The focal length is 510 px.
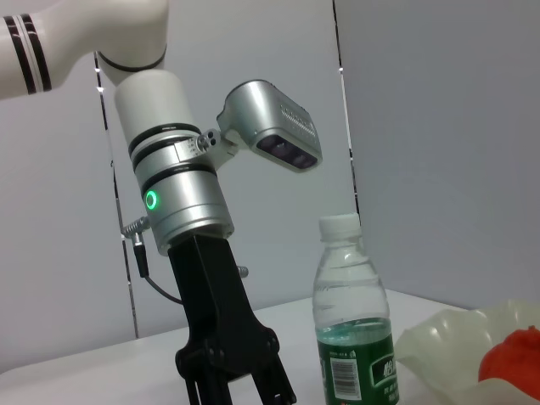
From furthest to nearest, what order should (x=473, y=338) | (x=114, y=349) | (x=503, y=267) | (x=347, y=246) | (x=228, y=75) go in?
(x=228, y=75)
(x=114, y=349)
(x=503, y=267)
(x=473, y=338)
(x=347, y=246)

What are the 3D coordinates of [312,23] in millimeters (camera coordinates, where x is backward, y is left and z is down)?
(-895, -73, -310)

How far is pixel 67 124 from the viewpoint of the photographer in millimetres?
766

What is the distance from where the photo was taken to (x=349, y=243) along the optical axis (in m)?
0.402

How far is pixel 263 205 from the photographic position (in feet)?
2.871

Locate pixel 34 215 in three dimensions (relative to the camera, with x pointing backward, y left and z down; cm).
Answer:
(-75.4, 34.0, 1.8)

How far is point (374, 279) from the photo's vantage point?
1.325 ft

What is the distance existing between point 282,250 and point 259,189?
0.113 meters

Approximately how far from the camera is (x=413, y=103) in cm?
76.1

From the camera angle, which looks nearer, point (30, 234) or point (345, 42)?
point (30, 234)

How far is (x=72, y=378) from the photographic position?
64.8 centimetres

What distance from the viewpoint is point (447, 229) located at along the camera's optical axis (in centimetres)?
73.4

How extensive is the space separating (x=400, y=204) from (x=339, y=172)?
0.141 meters

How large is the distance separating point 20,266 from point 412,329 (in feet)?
1.826

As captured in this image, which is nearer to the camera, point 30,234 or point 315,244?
point 30,234

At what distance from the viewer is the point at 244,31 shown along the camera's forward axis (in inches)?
33.63

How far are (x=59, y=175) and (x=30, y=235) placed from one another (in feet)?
0.314

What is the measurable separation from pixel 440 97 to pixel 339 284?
0.415 meters

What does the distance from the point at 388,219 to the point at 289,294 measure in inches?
8.42

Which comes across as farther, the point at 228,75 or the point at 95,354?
the point at 228,75

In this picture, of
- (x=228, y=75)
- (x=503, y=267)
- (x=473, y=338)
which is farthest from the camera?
(x=228, y=75)

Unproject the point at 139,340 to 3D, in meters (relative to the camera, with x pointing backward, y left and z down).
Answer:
(-0.780, 0.196, 0.207)

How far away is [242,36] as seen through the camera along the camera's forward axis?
85.3cm
